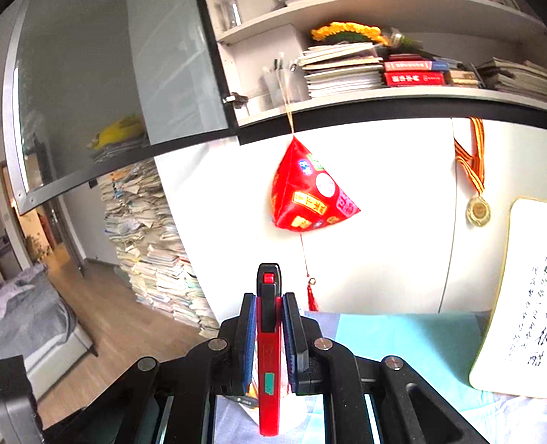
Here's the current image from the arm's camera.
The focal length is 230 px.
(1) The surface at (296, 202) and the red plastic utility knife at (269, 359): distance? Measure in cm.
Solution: 32.0 cm.
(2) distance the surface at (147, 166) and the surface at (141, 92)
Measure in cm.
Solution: 50.5 cm.
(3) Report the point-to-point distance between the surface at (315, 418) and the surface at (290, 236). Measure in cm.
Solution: 45.3 cm.
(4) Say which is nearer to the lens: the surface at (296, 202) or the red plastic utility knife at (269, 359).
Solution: The red plastic utility knife at (269, 359).
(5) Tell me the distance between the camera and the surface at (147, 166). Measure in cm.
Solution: 80.4 cm.
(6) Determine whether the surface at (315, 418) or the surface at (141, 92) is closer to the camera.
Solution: The surface at (315, 418).
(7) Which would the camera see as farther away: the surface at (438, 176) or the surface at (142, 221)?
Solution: The surface at (142, 221).
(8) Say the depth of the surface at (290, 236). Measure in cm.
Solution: 61.5 cm.
